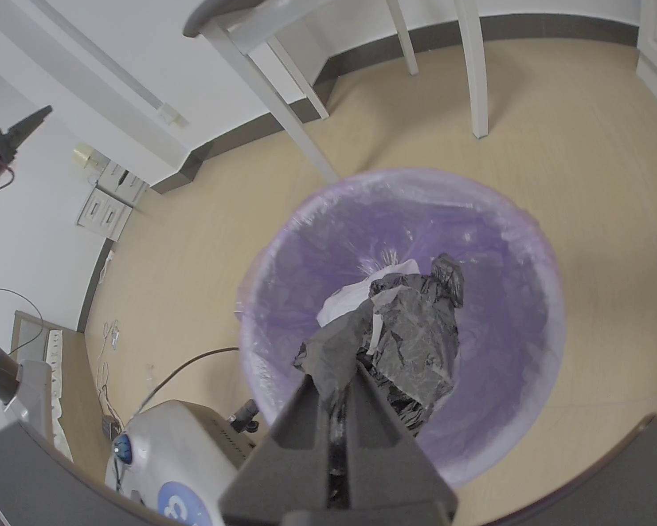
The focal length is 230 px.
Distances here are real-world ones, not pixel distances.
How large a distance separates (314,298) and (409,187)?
0.482ft

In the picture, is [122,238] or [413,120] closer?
[413,120]

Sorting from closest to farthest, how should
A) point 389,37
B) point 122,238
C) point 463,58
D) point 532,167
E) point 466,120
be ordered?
1. point 532,167
2. point 466,120
3. point 463,58
4. point 389,37
5. point 122,238

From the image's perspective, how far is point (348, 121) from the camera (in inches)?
24.09

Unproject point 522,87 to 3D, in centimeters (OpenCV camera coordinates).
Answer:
(48.2, -42.2, 35.7)

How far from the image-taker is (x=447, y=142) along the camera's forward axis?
424mm

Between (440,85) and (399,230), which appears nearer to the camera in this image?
(399,230)

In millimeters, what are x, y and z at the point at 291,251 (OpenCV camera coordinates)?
(-35, -11, 216)

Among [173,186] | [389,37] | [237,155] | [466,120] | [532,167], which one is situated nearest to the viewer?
[532,167]

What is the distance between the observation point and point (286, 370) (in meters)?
0.174

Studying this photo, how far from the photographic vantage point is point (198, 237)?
0.804 metres

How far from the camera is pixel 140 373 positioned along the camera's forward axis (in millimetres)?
730

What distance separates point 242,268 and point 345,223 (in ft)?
1.529

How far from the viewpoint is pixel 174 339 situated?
668 mm

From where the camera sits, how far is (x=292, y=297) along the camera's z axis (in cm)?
22.5

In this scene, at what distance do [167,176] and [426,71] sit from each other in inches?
52.79

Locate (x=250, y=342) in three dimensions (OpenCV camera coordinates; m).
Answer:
(-0.065, 0.066, 0.182)

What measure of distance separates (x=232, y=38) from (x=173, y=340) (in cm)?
82.4

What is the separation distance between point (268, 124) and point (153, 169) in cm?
82.0

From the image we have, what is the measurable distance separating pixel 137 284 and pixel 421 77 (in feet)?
5.099

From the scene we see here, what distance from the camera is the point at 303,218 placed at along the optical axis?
207 millimetres

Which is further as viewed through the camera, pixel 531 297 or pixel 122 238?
pixel 122 238

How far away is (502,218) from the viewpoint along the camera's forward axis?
122mm
